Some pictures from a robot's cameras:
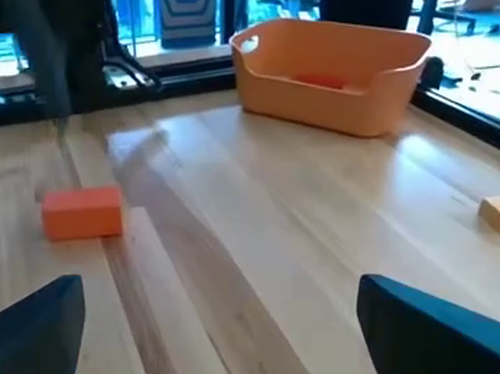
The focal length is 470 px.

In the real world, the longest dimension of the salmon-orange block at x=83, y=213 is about 6.0 cm.
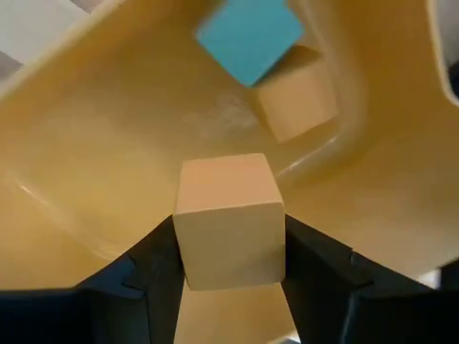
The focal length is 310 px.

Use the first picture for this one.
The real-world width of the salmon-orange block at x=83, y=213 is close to 4.0 cm.
